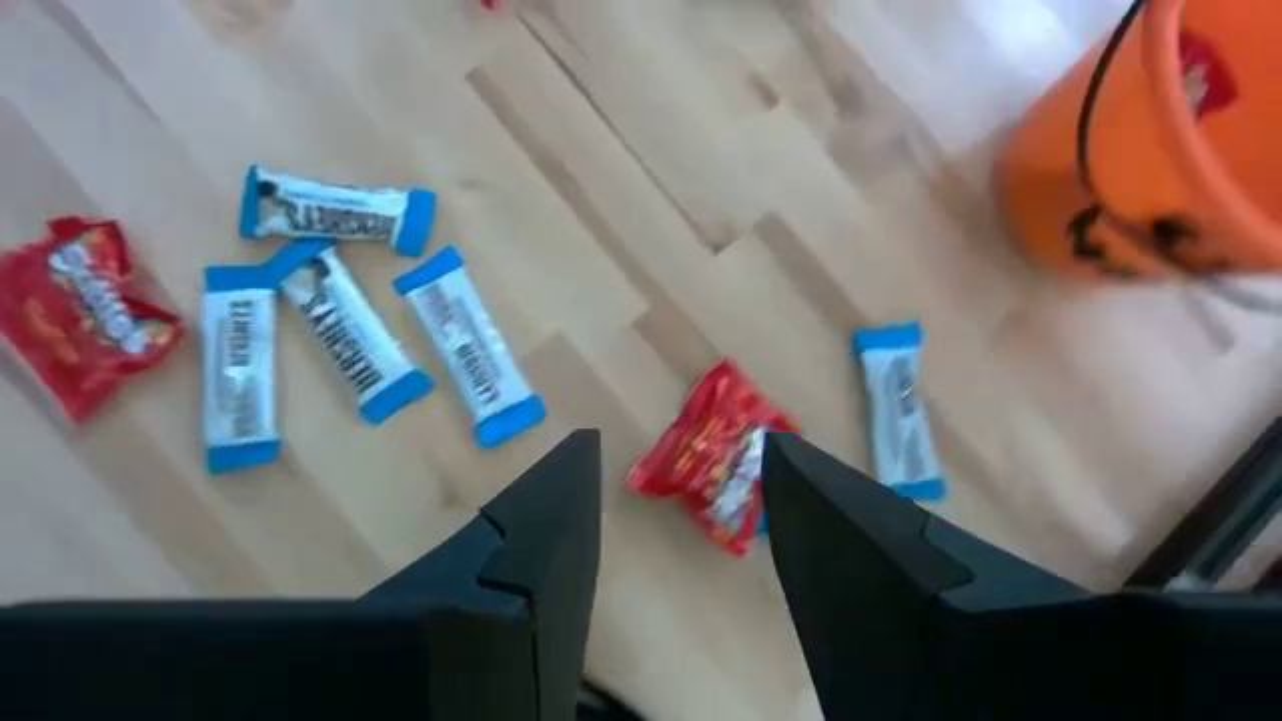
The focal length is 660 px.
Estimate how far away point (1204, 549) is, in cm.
34.2
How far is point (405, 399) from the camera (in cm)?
30.9
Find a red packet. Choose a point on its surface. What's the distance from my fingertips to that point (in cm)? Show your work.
Where the fingertips would meet: at (701, 467), depth ~ 10.9 cm
Red packet: at (87, 331), depth ~ 28.5 cm
Ahead = object depth - fingertip depth = 28.5 - 10.9 = 17.6 cm
Right of the fingertips ~ -25.4 cm
Down from the fingertips ~ -2.9 cm
Distance = sqrt(ahead**2 + right**2 + down**2) = sqrt(17.6**2 + (-25.4)**2 + (-2.9)**2) = 31.0 cm
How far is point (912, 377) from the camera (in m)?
0.332
